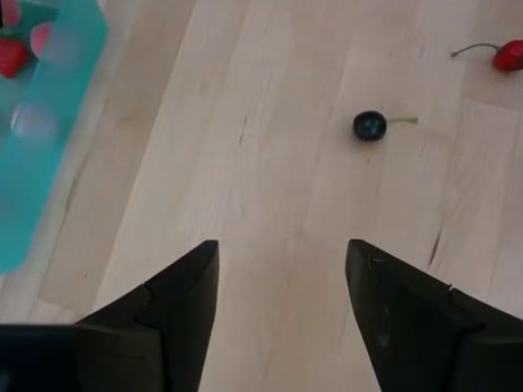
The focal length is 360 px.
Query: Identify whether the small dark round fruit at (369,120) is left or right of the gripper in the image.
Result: For the small dark round fruit at (369,120), it's right.
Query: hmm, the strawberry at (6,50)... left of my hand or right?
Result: It's left for the strawberry at (6,50).
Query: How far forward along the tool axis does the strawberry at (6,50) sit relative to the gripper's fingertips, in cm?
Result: Roughly 22.8 cm ahead of the tips.
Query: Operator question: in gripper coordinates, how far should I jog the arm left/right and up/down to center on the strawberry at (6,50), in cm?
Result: Aligning the claw with the strawberry at (6,50) in the end effector's frame takes 20.8 cm left and 6.8 cm up.
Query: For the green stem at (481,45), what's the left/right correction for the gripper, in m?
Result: Looks like 0.186 m right.
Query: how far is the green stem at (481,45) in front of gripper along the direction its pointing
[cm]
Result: Roughly 22.1 cm.
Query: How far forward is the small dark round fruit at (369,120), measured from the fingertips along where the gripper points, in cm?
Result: Close to 18.1 cm.
